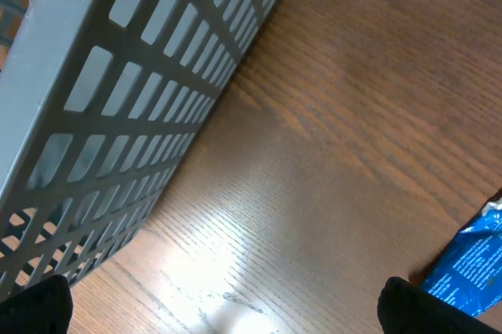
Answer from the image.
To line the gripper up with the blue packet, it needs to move 229mm right.
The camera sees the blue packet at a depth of 274mm.
